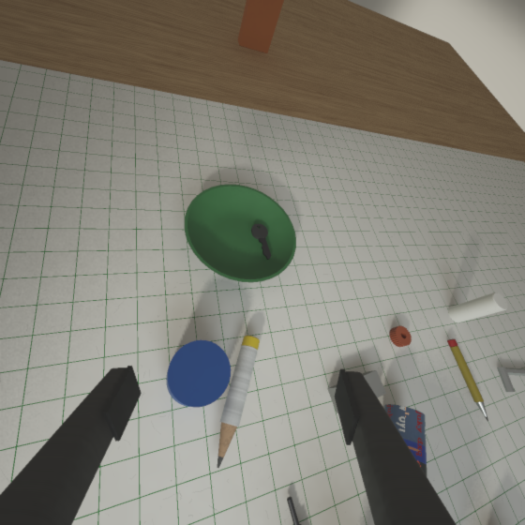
Up or down from the gripper's aim in the wrist cam: how far to the marker at (237,394)?
Answer:
Target offset 0.098 m down.
how far is the marker at (237,394) in front of gripper along the direction its pointing
Answer:
The marker at (237,394): 0.063 m.
How far are the gripper fingertips from the cylinder at (478,307)?
Answer:
Looks like 0.334 m.
find the forward offset of the pen at (467,376) from the fingertips along the gripper's pointing direction
Answer:
Looks like 0.135 m.
Along the approach direction, how far must the gripper still advance to reach the cylinder at (198,374)?
Answer:
About 0.056 m, forward only.
